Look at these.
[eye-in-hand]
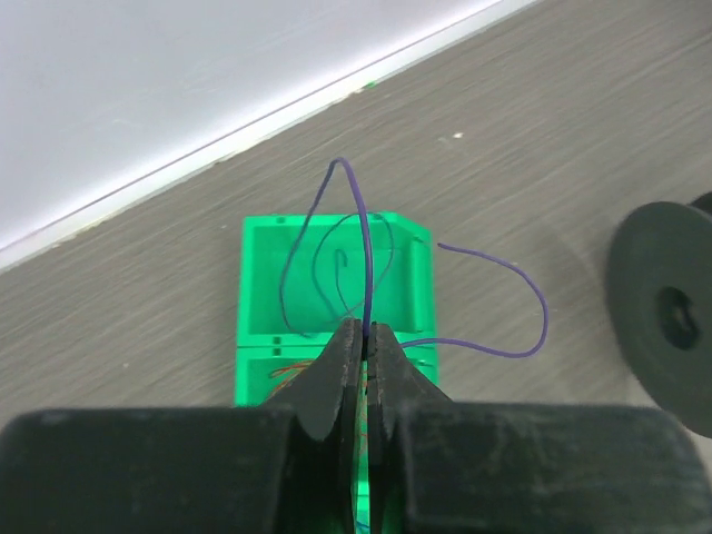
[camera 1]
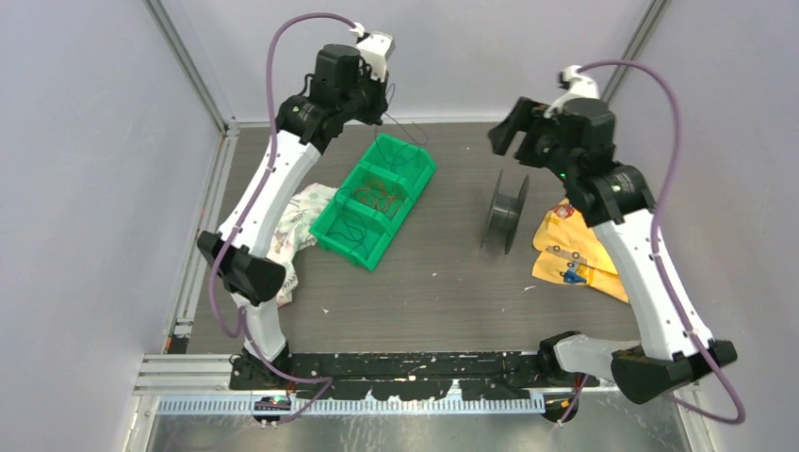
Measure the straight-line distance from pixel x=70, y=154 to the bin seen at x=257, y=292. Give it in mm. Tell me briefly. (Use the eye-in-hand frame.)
Straight line: 237 millimetres.

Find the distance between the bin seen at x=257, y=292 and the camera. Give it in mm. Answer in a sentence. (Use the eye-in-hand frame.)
I'd say 449 millimetres.

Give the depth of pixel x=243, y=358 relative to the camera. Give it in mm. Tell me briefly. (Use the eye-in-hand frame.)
417 millimetres or so.

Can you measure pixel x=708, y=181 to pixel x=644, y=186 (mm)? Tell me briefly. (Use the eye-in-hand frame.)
Around 75 millimetres.

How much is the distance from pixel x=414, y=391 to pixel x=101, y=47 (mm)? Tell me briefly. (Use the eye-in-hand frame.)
Estimated: 430 millimetres.

